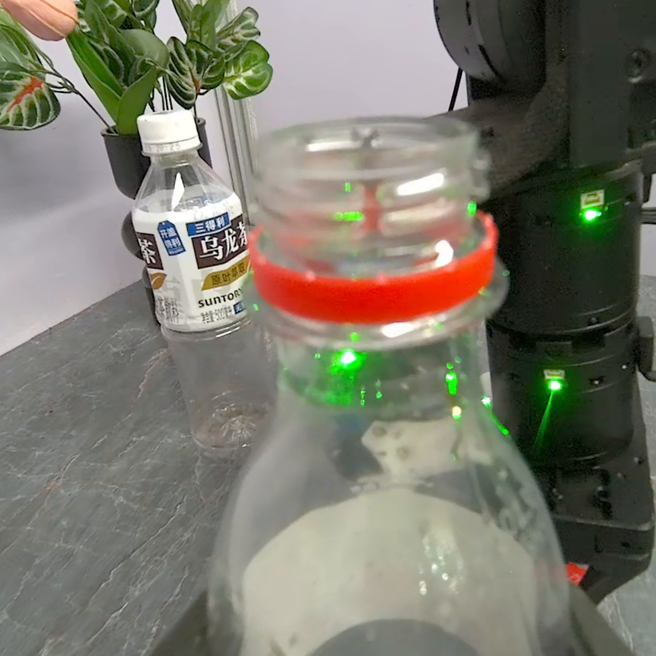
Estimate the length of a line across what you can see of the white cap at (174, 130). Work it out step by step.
True size ≈ 2.9 cm
Edge pixels: (140, 135), (196, 128)
Apparent size = √((196 − 140)² + (135 − 128)²) = 56 px
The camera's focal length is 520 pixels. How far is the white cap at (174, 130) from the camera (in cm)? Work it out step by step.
Depth = focal length × true size / apparent size = 520 × 2.9 / 56 = 26.9 cm
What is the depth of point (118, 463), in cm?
36.9
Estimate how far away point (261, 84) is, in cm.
48.7
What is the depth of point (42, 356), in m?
0.50
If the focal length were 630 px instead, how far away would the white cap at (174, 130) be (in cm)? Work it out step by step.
Depth = focal length × true size / apparent size = 630 × 2.9 / 56 = 32.6 cm
